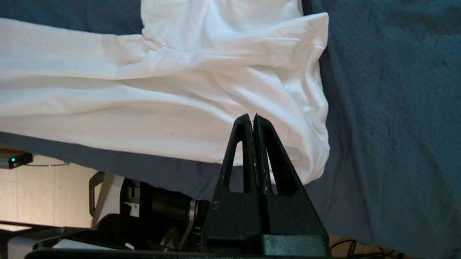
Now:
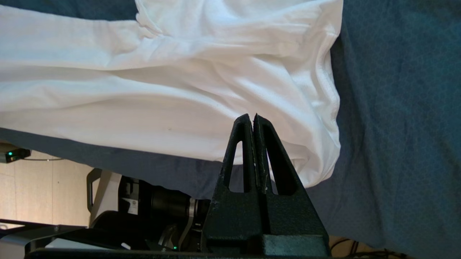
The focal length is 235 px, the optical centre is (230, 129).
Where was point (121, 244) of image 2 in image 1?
[125, 244]
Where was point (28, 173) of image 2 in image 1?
[30, 179]
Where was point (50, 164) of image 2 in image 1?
[52, 170]
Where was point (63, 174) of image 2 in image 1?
[65, 180]
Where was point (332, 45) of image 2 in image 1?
[320, 56]
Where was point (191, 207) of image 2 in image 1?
[191, 210]
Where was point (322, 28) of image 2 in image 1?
[310, 41]
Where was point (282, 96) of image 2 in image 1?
[275, 102]
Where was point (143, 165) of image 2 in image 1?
[146, 168]
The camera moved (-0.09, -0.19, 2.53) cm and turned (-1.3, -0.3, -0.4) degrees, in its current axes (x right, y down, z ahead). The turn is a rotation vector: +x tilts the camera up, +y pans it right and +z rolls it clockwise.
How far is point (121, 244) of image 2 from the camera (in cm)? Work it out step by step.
Same point in image 1: (125, 244)
Lens distortion: small
Corrected for the turn = (125, 244) rotated by (1.3, 0.3, 0.4) degrees = (127, 236)
Parallax in y = 236 - 244 = -8 px, too small to triangulate
Depth ~ 45.4 cm
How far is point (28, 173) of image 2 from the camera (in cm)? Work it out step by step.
Same point in image 1: (30, 179)
Lens distortion: small
Corrected for the turn = (30, 179) rotated by (1.3, 0.3, 0.4) degrees = (33, 172)
Parallax in x = 33 - 28 = 5 px, too small to triangulate
Depth ~ 117.9 cm
